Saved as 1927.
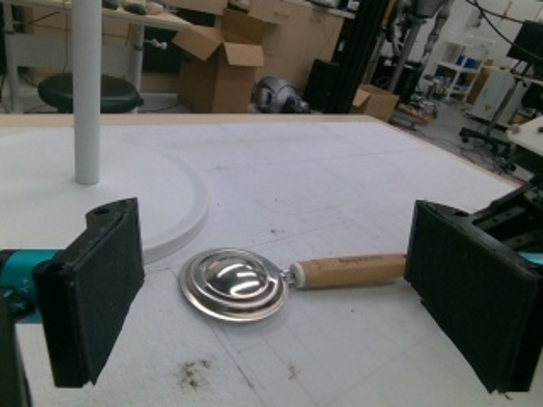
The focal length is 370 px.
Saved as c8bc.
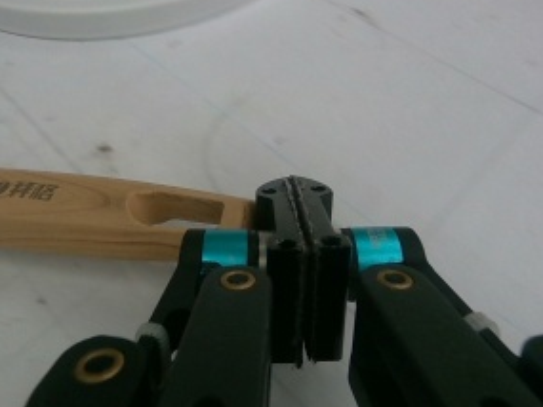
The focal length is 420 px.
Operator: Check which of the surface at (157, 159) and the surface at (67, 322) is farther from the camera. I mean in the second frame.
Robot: The surface at (157, 159) sits farther back.
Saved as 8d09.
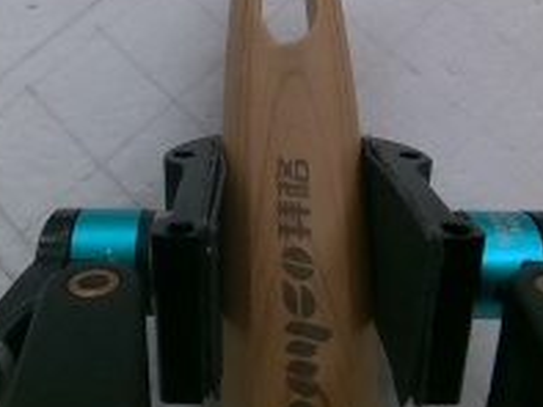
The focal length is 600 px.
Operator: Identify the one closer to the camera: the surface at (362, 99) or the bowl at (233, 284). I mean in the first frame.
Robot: Looks like the bowl at (233, 284).
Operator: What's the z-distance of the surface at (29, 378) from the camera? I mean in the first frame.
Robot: 163 mm from the camera.
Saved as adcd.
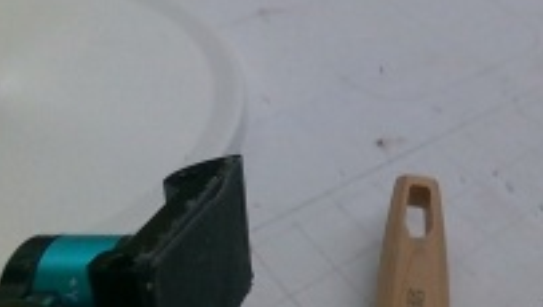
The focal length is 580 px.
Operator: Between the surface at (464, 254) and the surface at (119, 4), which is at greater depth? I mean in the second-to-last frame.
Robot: I think the surface at (119, 4).
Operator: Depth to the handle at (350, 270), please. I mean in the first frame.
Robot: 275 mm, roughly.
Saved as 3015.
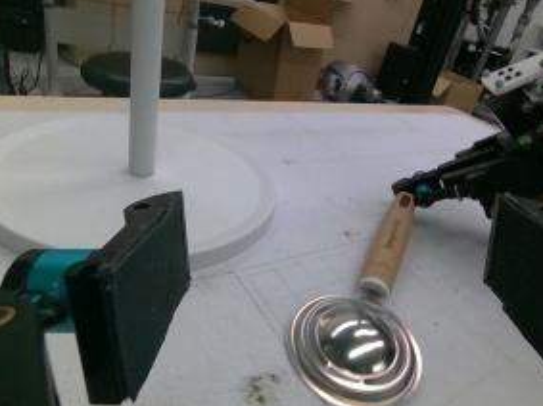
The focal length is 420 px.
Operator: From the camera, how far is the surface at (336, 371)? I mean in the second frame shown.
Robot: Maybe 99 mm.
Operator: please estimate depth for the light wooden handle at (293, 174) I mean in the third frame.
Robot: It's 81 mm away.
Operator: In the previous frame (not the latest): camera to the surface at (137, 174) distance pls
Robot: Looks like 222 mm.
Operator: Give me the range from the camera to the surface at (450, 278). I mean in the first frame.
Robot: The depth is 88 mm.
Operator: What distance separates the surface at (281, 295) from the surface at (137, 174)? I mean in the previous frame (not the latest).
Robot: Straight line: 69 mm.
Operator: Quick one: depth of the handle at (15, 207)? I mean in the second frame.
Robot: That's 101 mm.
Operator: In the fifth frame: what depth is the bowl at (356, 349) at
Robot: I'd say 229 mm.
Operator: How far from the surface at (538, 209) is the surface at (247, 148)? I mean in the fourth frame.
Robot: Approximately 125 mm.
